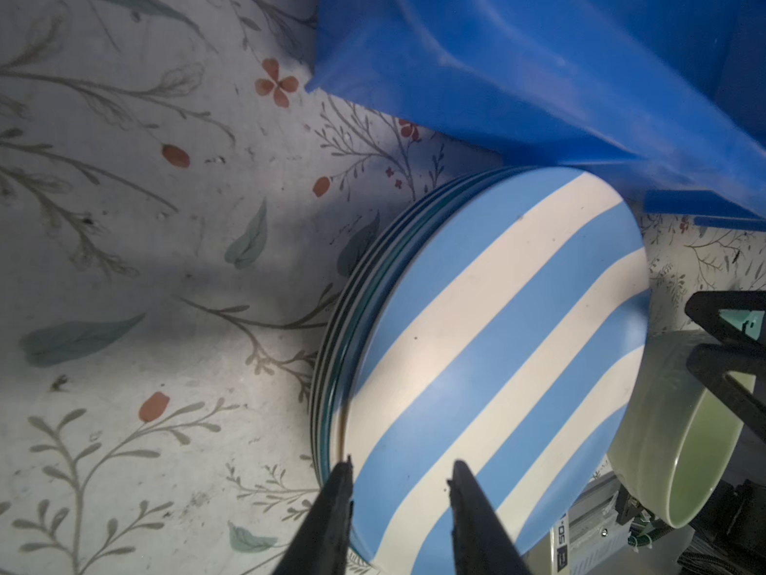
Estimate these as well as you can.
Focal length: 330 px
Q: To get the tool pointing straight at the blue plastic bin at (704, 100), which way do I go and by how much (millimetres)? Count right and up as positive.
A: (+76, +91)
